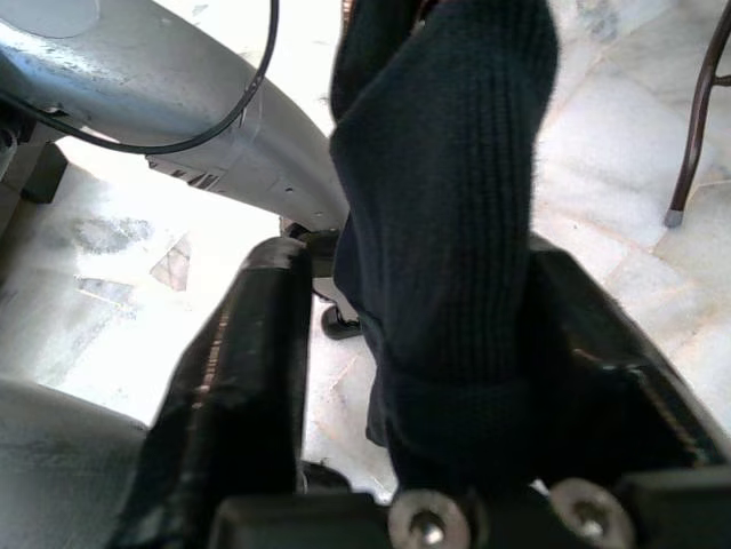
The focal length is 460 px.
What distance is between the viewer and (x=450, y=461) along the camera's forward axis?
6.9cm

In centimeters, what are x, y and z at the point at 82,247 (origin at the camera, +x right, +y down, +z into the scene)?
(-61.3, -4.3, 98.4)

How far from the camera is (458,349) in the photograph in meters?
0.063

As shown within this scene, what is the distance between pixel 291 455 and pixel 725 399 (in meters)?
0.837

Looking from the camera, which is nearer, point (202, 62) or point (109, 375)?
point (202, 62)

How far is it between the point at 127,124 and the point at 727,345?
0.848m

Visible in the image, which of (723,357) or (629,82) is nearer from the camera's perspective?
(723,357)

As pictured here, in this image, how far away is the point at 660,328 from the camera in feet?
2.394

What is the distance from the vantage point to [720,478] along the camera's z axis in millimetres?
61

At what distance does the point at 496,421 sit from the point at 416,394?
0.47 inches

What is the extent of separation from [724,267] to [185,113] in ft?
2.775

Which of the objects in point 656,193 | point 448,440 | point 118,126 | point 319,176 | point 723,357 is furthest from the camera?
point 656,193

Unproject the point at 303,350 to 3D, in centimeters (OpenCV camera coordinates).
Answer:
(-1.0, 1.3, 7.2)

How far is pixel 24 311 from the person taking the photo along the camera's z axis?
0.953 meters

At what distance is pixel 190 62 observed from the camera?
261 mm

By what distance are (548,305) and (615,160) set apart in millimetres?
920

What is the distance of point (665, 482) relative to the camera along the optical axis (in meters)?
0.060

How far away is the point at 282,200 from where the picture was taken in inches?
14.26

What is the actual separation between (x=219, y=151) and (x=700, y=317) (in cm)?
77.6

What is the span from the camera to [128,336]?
2.937ft

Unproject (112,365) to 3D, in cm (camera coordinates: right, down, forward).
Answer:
(-49.2, 18.9, 88.1)

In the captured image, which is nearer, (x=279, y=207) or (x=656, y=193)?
(x=279, y=207)

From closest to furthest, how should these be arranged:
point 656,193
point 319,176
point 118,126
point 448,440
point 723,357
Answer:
1. point 448,440
2. point 118,126
3. point 319,176
4. point 723,357
5. point 656,193
